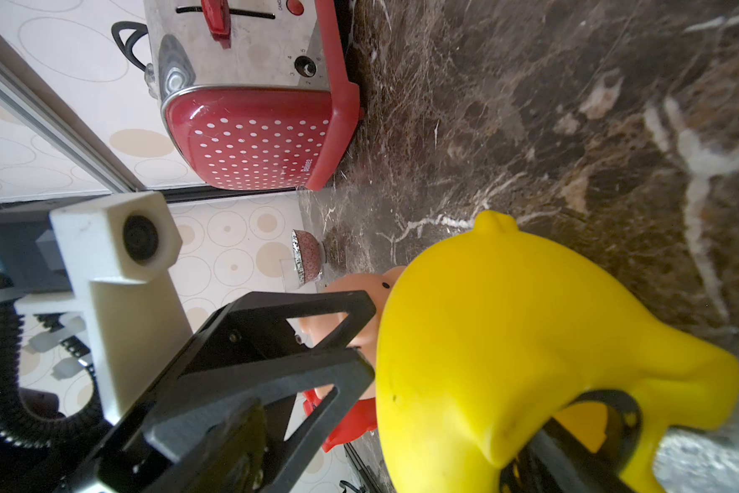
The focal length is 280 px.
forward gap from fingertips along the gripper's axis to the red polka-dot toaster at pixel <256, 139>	25 cm.
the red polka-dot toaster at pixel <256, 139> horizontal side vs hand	Left.
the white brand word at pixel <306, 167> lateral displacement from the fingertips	12 cm to the left.
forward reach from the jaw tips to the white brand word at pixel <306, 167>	34 cm.
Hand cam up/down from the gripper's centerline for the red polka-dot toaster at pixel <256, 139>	Up.
